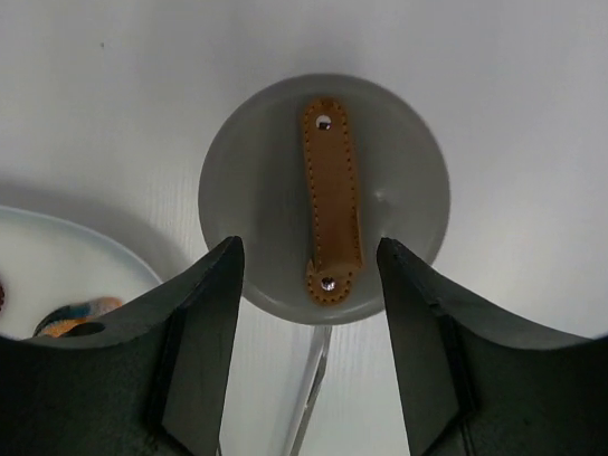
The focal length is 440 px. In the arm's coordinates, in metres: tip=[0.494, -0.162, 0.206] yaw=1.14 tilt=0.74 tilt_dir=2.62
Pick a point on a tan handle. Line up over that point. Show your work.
Tan handle: pixel (334, 267)
Going straight down, the gripper lands at: (311, 238)
Error right in the image ≈ 0.009 m
Error up in the image ≈ -0.011 m
Image right, in the arm's axes = (cos(yaw), sin(yaw)) = (cos(1.14), sin(1.14)) = (0.418, 0.909)
Image up, in the arm's axes = (-sin(yaw), cos(yaw)) = (-0.909, 0.418)
Move = error right * image right + error up * image up = 0.009 * (0.418, 0.909) + (-0.011) * (-0.909, 0.418) = (0.014, 0.004) m
New position = tip + move = (0.494, -0.162) + (0.014, 0.004) = (0.508, -0.158) m
Distance to move = sqrt(0.014^2 + 0.004^2) = 0.015 m
Lined up to begin with (within 0.02 m)? 0.015 < 0.02, so yes
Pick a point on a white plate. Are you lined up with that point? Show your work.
White plate: pixel (51, 263)
Going straight down, the gripper lands at: (311, 238)
Error right in the image ≈ -0.188 m
Error up in the image ≈ -0.058 m
Image right, in the arm's axes = (cos(yaw), sin(yaw)) = (cos(1.14), sin(1.14)) = (0.418, 0.909)
Image up, in the arm's axes = (-sin(yaw), cos(yaw)) = (-0.909, 0.418)
Move = error right * image right + error up * image up = -0.188 * (0.418, 0.909) + (-0.058) * (-0.909, 0.418) = (-0.026, -0.195) m
New position = tip + move = (0.494, -0.162) + (-0.026, -0.195) = (0.468, -0.357) m
Distance to move = sqrt((-0.026)^2 + (-0.195)^2) = 0.197 m
Lined up (within 0.02 m)? 0.197 >= 0.02, so no
